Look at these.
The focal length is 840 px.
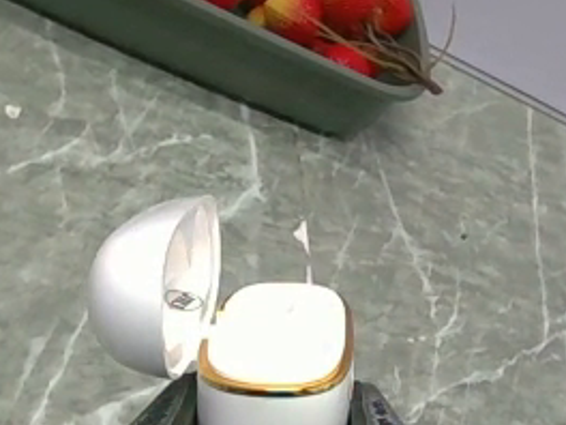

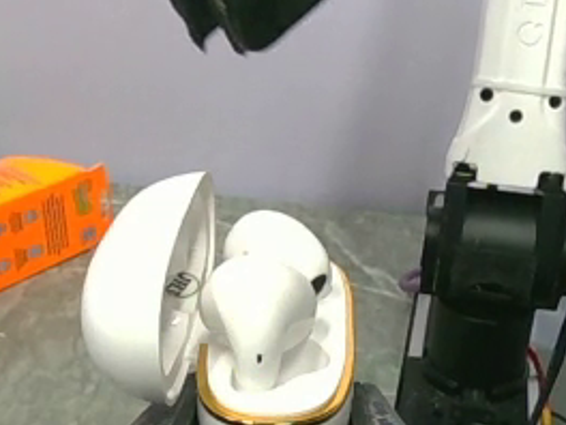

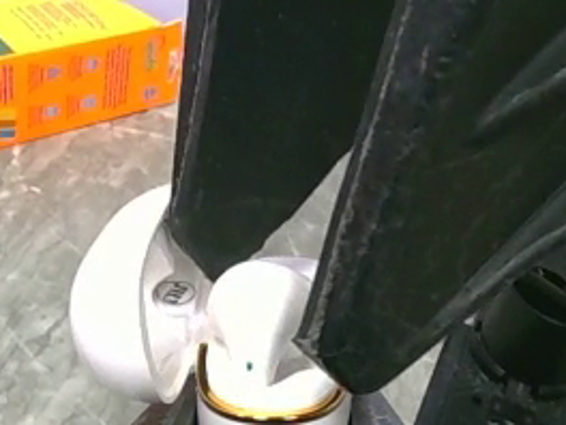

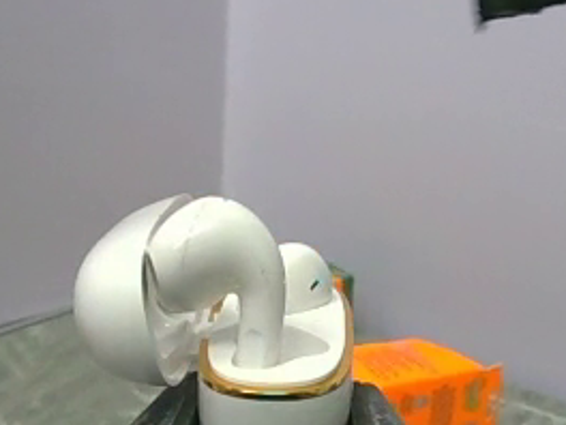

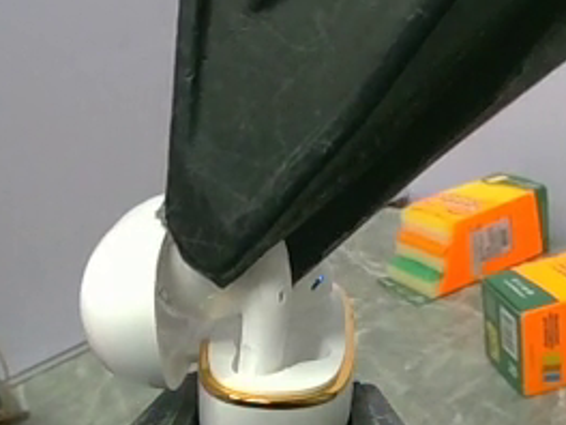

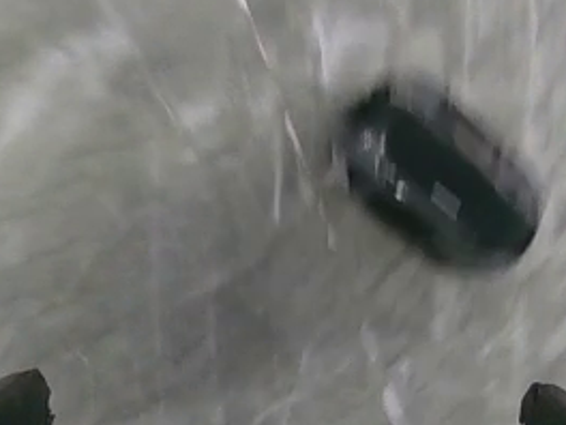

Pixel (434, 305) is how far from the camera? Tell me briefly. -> 253 millimetres.
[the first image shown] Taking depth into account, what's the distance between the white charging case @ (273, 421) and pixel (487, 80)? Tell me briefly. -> They're about 744 millimetres apart.
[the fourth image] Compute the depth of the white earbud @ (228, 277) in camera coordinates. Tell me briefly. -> 116 millimetres, roughly.
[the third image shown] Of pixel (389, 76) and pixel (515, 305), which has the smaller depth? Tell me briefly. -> pixel (389, 76)
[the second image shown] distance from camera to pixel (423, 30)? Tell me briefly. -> Roughly 738 millimetres.
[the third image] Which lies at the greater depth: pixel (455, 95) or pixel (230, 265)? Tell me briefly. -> Pixel (230, 265) lies farther out.
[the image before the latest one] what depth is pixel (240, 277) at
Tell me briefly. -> Approximately 115 millimetres.
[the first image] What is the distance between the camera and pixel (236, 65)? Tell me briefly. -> 535 millimetres, roughly.
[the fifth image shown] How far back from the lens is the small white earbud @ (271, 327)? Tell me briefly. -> Estimated at 115 millimetres.
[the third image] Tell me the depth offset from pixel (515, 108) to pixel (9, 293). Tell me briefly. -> Around 385 millimetres deeper.
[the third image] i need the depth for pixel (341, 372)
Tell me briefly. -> Maybe 102 millimetres.
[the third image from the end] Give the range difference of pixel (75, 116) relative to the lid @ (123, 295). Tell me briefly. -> Estimated 760 millimetres.
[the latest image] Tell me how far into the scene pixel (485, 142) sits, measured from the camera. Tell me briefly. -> Depth: 233 millimetres.
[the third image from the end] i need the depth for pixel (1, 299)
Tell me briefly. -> Depth: 857 millimetres.
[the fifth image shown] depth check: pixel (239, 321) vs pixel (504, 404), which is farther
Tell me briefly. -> That would be pixel (504, 404).
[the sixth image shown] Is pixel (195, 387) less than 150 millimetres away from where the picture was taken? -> No.
